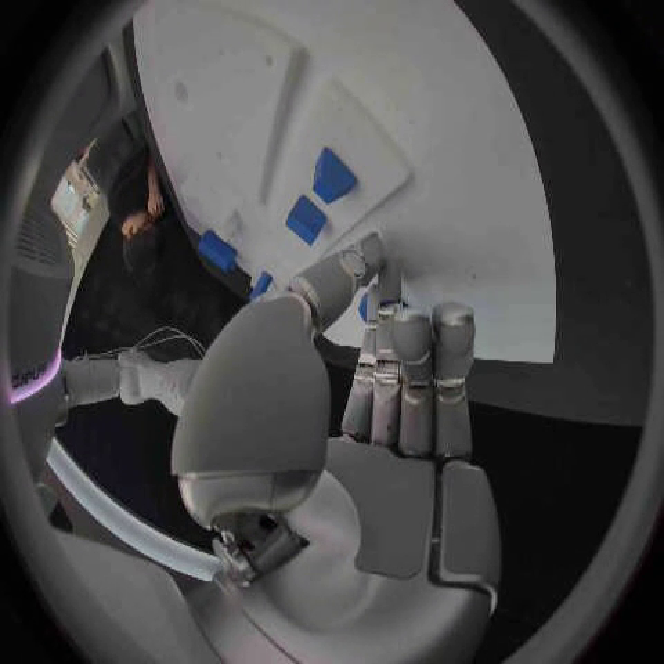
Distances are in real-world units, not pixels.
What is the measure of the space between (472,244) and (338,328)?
0.813 feet

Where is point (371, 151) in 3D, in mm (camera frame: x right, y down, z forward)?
(17, -65, 69)

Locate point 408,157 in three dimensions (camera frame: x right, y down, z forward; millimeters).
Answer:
(34, -64, 67)

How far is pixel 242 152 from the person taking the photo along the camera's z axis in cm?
9.6

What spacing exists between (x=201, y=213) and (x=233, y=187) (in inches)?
3.71

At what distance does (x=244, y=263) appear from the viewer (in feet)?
0.936

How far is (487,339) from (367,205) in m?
0.136

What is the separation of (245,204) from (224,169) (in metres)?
0.038

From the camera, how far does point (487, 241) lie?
75 millimetres

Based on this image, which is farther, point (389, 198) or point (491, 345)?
point (491, 345)

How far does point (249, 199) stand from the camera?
14.4cm

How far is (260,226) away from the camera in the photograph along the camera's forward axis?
0.567 ft

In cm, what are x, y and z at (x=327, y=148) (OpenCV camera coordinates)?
(-0.3, -7.2, 7.5)

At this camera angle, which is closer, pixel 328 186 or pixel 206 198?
pixel 328 186

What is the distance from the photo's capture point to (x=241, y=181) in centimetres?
12.2

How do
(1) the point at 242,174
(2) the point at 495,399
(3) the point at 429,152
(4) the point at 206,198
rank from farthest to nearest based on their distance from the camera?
1. (2) the point at 495,399
2. (4) the point at 206,198
3. (1) the point at 242,174
4. (3) the point at 429,152

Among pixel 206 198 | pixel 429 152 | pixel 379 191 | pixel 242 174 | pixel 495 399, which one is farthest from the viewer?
pixel 495 399

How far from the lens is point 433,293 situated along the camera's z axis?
129mm

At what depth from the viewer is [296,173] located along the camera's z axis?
9.7 centimetres

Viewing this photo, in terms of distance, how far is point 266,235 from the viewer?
0.600 ft

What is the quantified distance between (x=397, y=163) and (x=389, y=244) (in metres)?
0.049

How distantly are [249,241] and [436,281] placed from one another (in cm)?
21.1

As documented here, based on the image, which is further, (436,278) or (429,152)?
(436,278)
